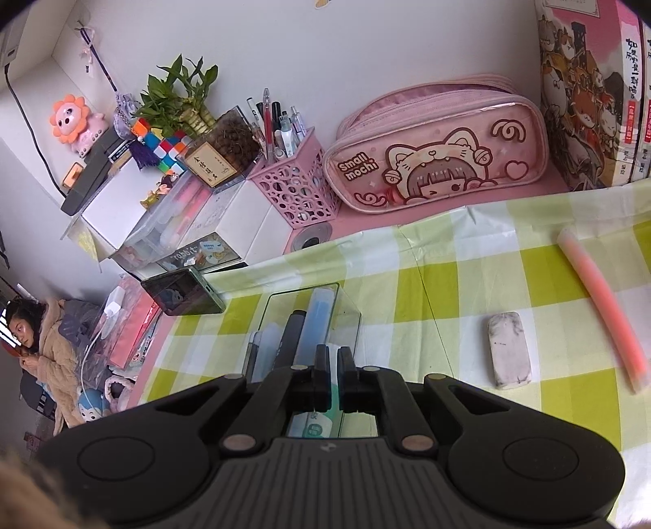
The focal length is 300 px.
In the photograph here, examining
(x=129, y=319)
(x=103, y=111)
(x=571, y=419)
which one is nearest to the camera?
(x=571, y=419)

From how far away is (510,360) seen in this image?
0.518 ft

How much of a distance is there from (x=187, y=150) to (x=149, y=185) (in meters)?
0.082

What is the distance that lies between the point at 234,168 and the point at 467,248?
0.866ft

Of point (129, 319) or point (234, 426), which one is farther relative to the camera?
point (129, 319)

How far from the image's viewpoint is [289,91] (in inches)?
11.72

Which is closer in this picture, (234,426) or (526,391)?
(234,426)

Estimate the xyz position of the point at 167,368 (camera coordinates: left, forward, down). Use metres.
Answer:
(0.221, 0.364, 0.117)

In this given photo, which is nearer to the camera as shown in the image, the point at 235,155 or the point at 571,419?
the point at 571,419

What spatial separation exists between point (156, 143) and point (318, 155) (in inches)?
8.59

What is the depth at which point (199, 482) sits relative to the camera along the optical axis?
0.140 feet

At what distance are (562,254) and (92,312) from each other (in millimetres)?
1051

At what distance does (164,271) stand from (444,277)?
0.353m

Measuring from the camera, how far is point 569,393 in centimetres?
13.0

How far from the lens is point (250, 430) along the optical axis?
6.0 cm

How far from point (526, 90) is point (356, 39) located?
0.186 m

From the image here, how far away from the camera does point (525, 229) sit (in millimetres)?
207

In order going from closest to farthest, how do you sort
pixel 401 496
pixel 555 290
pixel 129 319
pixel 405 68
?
1. pixel 401 496
2. pixel 555 290
3. pixel 405 68
4. pixel 129 319

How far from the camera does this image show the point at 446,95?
212mm

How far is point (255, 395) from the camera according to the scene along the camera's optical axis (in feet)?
0.251

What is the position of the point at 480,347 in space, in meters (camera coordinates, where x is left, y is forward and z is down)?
(-0.103, 0.184, 0.044)

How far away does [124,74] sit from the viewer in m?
0.271

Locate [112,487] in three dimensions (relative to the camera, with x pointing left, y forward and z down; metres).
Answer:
(0.040, 0.035, 0.038)
